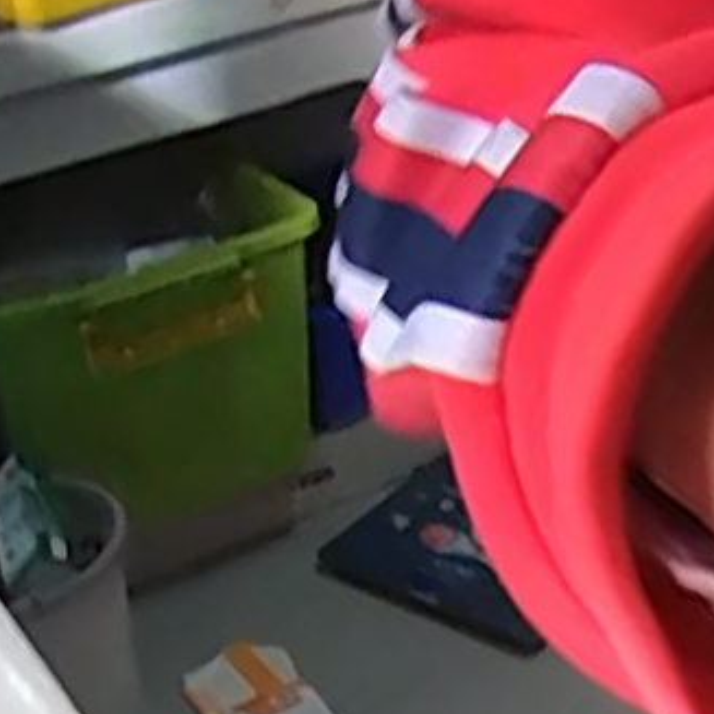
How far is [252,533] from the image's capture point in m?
1.49

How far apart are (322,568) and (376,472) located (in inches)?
4.89

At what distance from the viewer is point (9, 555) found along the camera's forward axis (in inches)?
45.22

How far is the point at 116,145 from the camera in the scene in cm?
132.1

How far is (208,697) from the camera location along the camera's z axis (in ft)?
4.11

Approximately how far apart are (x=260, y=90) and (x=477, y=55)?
3.712ft

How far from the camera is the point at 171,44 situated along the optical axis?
1281 mm

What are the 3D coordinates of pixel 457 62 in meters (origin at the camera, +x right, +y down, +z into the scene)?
(0.018, -0.054, 0.271)

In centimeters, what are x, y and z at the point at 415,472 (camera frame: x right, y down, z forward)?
(6.5, 12.8, 158.1)

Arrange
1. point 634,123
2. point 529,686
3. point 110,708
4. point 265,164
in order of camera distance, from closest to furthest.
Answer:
point 634,123 < point 110,708 < point 529,686 < point 265,164

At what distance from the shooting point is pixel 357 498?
5.110ft

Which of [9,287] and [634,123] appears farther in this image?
[9,287]

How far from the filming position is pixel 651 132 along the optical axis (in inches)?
6.49

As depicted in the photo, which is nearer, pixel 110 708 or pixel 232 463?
pixel 110 708

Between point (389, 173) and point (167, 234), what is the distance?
1.15 m

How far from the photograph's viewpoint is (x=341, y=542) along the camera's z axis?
150.2 centimetres

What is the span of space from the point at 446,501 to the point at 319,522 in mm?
140

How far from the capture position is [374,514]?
1.53 meters

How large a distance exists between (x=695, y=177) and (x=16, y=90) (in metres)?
1.12

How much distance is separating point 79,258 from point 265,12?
28.2 centimetres

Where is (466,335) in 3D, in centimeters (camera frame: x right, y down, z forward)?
(1.3, -0.2, 16.8)

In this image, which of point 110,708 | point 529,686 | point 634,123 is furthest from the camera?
point 529,686

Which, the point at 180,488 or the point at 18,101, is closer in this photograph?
the point at 18,101
